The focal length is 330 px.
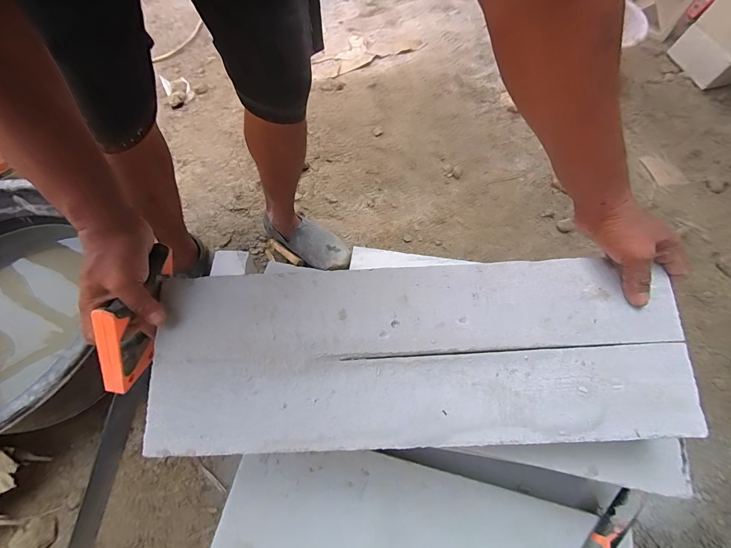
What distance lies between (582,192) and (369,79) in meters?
1.030

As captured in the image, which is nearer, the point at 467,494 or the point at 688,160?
the point at 467,494

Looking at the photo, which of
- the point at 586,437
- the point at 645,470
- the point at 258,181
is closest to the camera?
the point at 586,437

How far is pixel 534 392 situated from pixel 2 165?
117.5cm

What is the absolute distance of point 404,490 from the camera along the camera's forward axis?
1.698 ft

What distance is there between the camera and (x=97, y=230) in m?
0.329

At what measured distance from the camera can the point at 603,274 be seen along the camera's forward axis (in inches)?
15.32

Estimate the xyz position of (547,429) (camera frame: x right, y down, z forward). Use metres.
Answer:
(0.192, 0.163, 0.351)

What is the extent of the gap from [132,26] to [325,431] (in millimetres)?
605

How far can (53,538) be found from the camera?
606 millimetres

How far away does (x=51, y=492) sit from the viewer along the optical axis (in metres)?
0.631

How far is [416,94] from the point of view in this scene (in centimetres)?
113.0

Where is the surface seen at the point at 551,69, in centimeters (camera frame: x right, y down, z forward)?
(17.4, -19.2, 31.3)

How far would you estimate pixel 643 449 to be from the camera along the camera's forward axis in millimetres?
398

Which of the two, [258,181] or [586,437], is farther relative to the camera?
[258,181]

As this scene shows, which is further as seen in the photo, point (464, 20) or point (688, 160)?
point (464, 20)

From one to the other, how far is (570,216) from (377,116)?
0.659 meters

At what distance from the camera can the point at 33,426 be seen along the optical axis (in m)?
0.564

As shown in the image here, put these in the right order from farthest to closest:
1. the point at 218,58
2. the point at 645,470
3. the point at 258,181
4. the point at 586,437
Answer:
the point at 218,58
the point at 258,181
the point at 645,470
the point at 586,437

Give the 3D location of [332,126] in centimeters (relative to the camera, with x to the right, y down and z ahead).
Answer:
(-10.5, -47.5, 107.4)

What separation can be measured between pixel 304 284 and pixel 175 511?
1.875 ft

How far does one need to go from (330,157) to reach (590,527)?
3.309 ft

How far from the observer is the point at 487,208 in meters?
0.973
